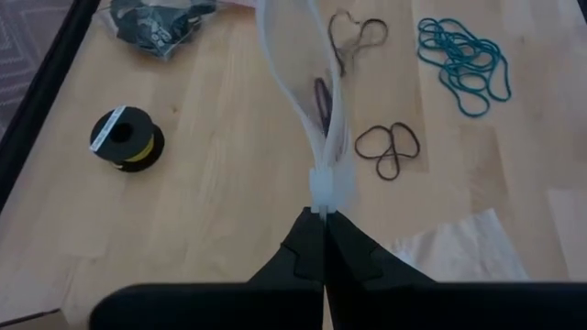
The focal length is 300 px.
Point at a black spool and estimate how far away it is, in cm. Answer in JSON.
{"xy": [129, 145], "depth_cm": 31.6}
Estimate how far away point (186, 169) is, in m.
0.340
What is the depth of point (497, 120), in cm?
36.1
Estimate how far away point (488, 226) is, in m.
0.312
